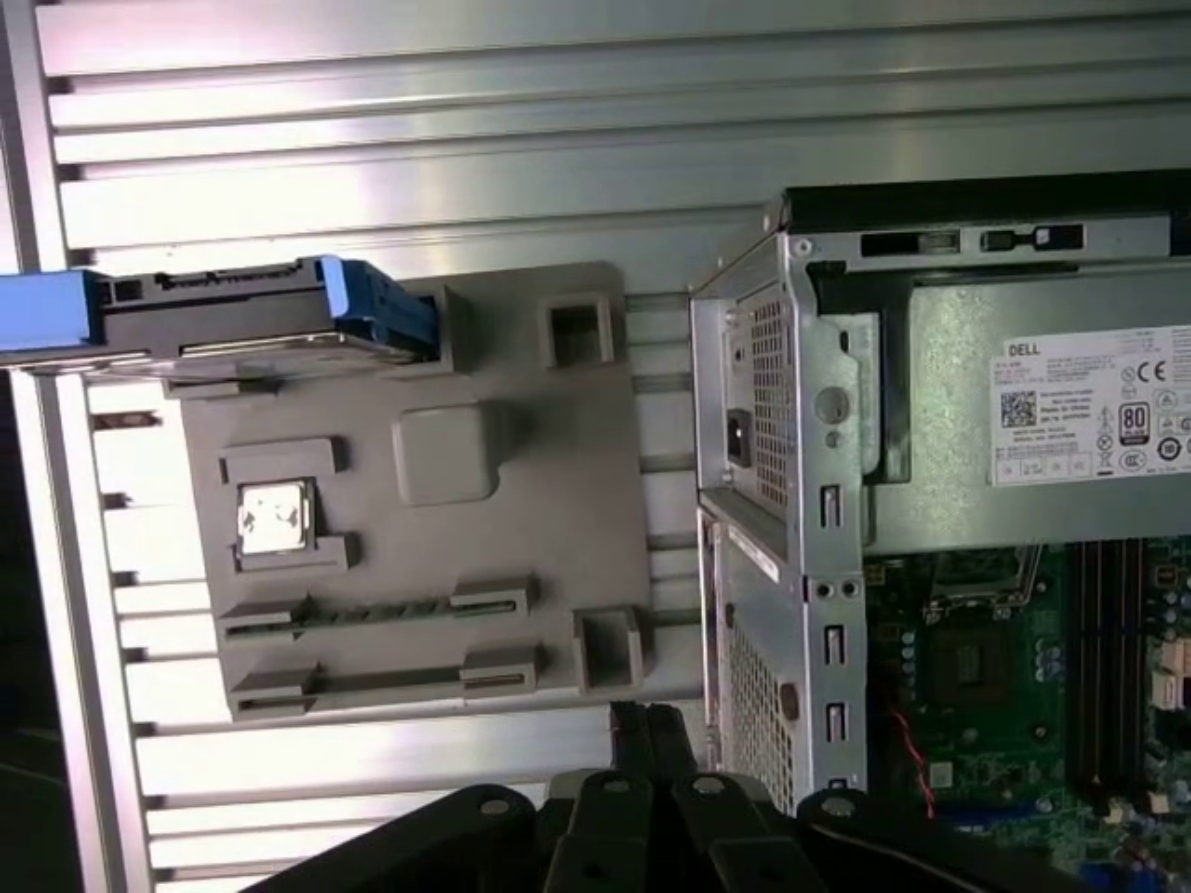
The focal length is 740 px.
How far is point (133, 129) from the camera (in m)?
0.346
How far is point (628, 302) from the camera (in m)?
0.359
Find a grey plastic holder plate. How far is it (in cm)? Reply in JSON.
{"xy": [561, 525], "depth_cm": 36.3}
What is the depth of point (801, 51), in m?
0.349
